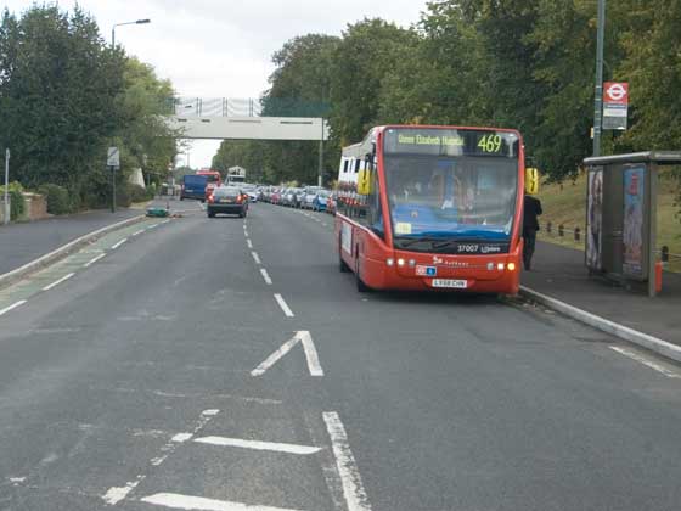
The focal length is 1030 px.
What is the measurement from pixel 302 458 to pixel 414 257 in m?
9.89

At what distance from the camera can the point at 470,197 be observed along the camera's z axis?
56.0 feet

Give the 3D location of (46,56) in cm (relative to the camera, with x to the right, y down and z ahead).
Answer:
(-1286, -871, 4516)

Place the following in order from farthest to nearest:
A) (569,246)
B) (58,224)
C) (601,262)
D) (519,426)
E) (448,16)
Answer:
(448,16) > (58,224) > (569,246) > (601,262) > (519,426)

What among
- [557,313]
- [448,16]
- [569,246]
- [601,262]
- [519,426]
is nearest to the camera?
[519,426]

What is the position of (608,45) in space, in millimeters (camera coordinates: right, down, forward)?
(7949, -6219, 30647)

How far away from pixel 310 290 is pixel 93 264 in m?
7.55

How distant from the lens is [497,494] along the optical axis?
20.1 feet

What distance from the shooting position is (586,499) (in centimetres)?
607

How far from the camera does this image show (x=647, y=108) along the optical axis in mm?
22234

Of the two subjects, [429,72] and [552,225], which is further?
[429,72]

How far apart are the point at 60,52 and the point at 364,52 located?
34500 millimetres

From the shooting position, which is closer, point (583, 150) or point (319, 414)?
point (319, 414)

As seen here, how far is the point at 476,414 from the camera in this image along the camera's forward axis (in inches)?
332

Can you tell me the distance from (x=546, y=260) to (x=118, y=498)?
812 inches

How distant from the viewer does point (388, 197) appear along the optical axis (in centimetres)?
1702

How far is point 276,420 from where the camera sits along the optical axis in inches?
318

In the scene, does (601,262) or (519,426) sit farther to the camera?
(601,262)

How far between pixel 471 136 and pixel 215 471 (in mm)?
11854

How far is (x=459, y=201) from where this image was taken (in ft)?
55.9

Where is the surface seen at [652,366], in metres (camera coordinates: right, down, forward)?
(3.44, 1.23, 11.39)

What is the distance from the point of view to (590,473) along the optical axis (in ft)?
21.8

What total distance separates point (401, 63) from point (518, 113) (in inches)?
801
